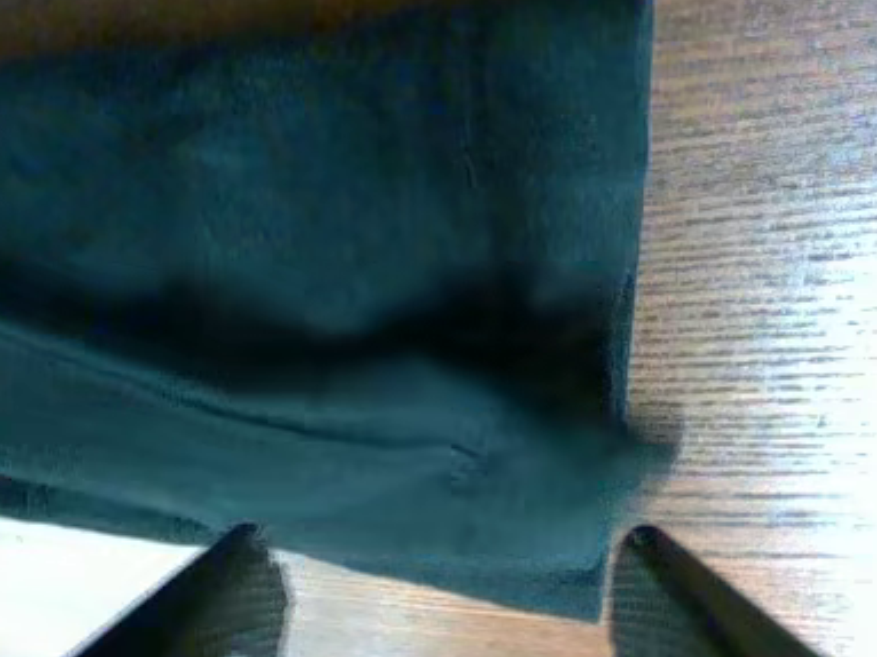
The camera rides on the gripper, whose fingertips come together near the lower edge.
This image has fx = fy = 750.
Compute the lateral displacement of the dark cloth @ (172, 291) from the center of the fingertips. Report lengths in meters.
0.054 m left to line up with the dark cloth @ (172, 291).

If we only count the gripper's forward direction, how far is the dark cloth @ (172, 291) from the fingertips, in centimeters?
6.9 cm.

